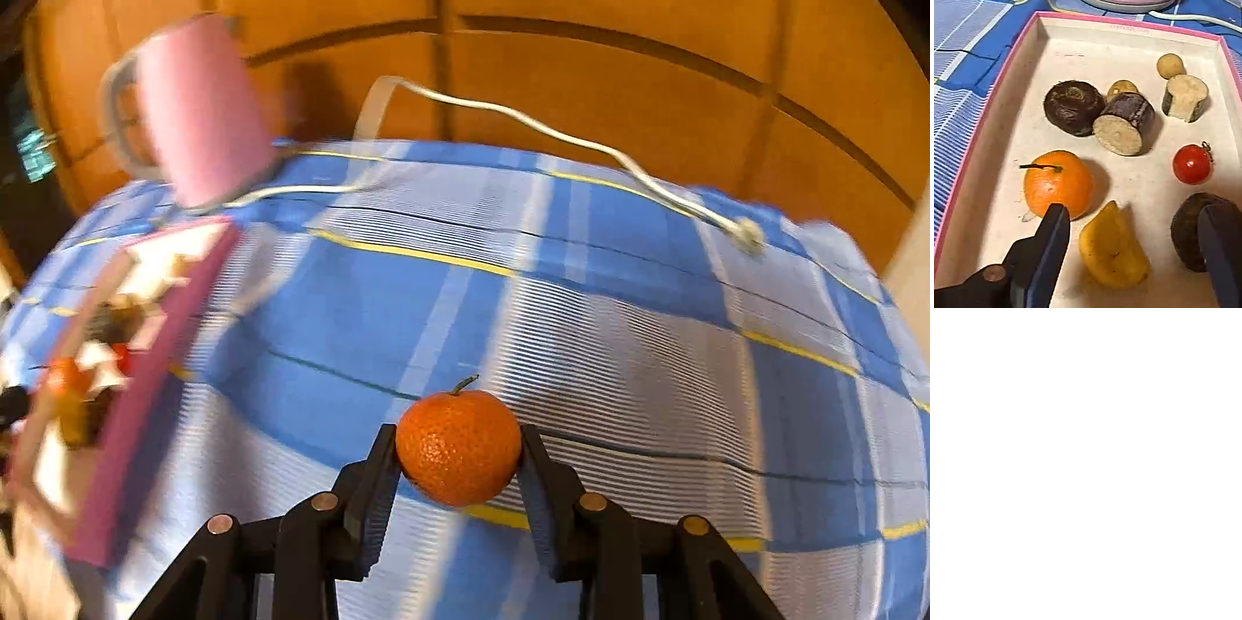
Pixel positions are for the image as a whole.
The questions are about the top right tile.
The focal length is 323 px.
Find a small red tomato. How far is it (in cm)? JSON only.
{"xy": [1192, 163], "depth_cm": 20.0}
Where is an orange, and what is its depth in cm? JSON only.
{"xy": [1060, 183], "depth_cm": 16.2}
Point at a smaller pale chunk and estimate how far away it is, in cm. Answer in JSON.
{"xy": [1186, 97], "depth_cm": 23.8}
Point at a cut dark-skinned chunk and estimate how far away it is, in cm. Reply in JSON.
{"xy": [1125, 123], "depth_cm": 19.8}
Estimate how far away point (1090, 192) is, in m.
0.175
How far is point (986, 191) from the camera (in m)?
0.182
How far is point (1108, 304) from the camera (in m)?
0.152
